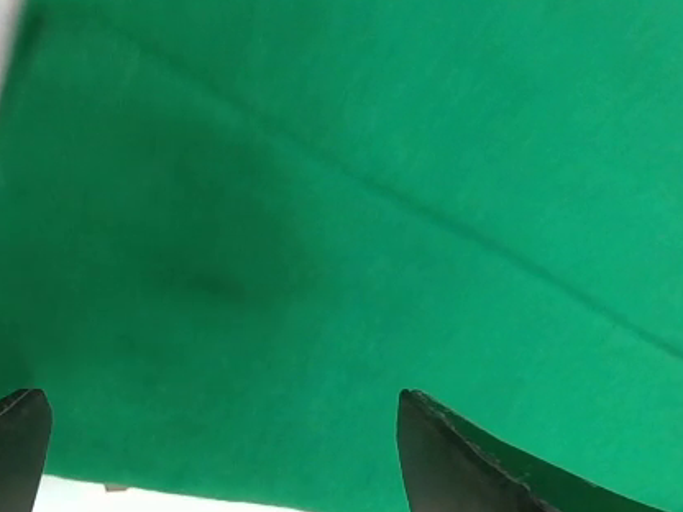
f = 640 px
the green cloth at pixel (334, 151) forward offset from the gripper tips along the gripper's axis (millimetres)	54
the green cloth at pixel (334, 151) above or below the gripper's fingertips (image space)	above
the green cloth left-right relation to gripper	right
